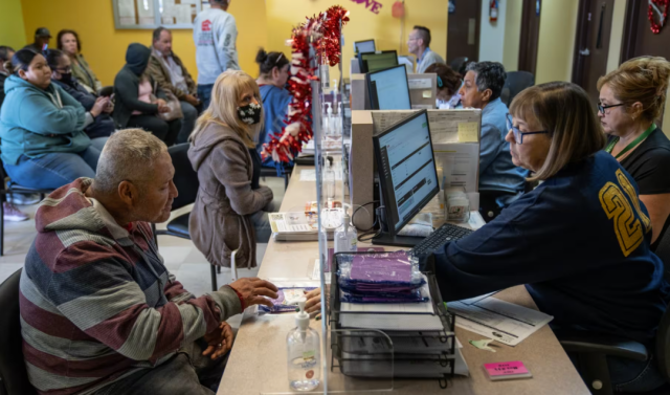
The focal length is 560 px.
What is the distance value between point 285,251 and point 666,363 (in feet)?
3.90

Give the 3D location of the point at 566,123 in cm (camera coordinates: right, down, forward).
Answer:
(62, -20, 149)

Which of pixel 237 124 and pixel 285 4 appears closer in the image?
pixel 237 124

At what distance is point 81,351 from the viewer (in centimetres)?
135

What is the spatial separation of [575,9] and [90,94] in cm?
532

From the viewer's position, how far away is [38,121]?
357 cm

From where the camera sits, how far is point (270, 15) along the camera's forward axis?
745cm

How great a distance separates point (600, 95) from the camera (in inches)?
90.4

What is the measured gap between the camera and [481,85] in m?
3.22

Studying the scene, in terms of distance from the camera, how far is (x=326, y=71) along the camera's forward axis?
372 cm

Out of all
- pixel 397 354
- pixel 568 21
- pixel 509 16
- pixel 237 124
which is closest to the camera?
pixel 397 354

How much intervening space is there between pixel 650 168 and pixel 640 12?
3.19 m

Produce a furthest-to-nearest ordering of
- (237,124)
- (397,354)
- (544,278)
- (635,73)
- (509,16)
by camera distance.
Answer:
(509,16) → (237,124) → (635,73) → (544,278) → (397,354)

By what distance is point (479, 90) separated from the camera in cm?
324

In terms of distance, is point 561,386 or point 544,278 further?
point 544,278

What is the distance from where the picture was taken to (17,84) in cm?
358

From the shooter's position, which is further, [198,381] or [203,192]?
[203,192]

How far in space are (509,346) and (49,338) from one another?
3.60 ft

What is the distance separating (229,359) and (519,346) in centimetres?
70

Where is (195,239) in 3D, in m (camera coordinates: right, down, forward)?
(-0.68, 0.20, 2.72)

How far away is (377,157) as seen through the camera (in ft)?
5.63

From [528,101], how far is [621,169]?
0.34m

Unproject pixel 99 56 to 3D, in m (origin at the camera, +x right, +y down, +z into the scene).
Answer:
(-3.20, -1.92, 7.62)
